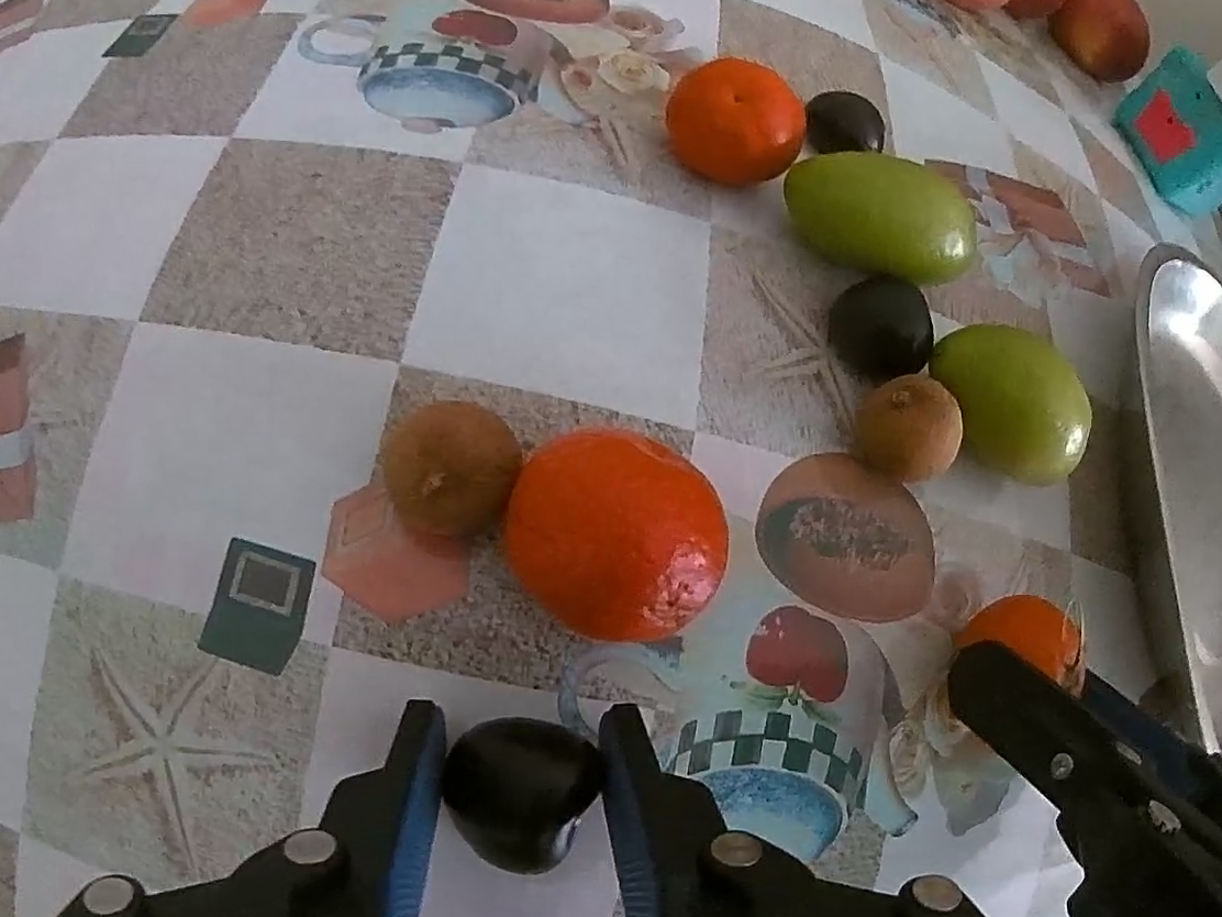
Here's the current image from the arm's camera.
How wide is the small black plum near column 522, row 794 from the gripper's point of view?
26 mm

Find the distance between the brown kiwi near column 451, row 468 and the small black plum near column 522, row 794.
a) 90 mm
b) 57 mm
b

